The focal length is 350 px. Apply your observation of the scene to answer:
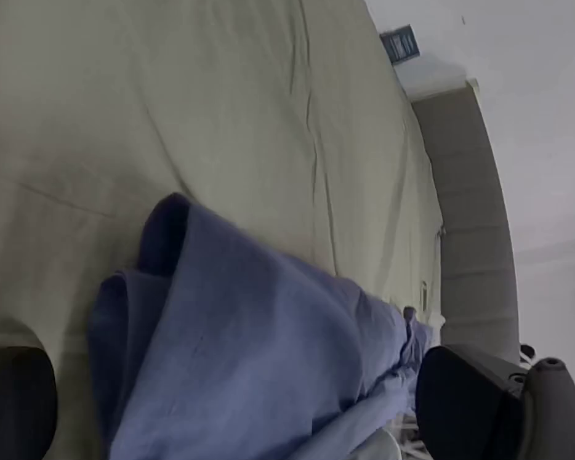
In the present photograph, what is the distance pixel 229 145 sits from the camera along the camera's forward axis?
0.172 metres

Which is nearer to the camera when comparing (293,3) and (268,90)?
(268,90)

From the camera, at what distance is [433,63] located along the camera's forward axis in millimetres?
1349

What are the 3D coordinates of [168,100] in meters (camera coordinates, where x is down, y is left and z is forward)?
(-0.054, 0.049, 0.134)

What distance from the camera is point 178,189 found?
13.9 centimetres

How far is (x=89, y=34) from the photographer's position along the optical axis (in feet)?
0.318

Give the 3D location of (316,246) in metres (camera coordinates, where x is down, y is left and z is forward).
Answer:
(0.012, -0.022, 0.264)

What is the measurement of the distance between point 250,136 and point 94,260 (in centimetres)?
11.6

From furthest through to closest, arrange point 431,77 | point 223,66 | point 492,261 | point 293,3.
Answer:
point 431,77, point 492,261, point 293,3, point 223,66

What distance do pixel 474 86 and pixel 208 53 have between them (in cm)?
151.1

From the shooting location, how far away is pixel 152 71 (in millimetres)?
125

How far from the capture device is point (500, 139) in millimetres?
1883

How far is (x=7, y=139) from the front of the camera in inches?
2.92

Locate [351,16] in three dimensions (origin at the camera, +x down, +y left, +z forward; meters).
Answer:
(-0.336, -0.114, 0.488)

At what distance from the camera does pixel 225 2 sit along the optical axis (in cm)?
17.3

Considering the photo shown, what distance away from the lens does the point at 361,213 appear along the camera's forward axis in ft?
1.278

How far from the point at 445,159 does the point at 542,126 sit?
1067mm

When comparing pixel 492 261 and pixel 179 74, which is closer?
pixel 179 74

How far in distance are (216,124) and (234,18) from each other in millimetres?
76

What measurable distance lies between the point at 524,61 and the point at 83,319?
1.814m

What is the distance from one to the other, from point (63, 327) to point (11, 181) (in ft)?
0.152

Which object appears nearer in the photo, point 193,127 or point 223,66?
point 193,127

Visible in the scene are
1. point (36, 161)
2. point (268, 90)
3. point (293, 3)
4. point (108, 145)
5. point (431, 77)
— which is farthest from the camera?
point (431, 77)
